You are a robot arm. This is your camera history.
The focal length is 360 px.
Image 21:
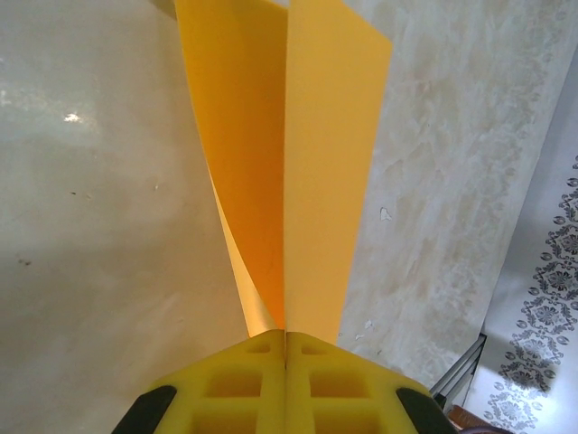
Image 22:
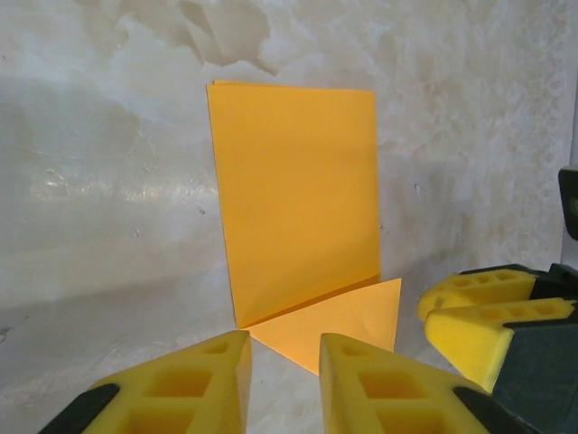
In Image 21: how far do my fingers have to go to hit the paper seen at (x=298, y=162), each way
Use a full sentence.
The hand-frame displacement from the fingertips to the paper seen at (x=298, y=162) is 4mm right, 34mm up and 55mm forward.

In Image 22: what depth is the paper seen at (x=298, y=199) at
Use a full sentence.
The distance from the camera to the paper seen at (x=298, y=199) is 168mm.

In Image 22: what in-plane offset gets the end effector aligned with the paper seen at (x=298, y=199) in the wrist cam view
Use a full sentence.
Aligning the claw with the paper seen at (x=298, y=199) in the gripper frame takes 6mm right and 7mm up.

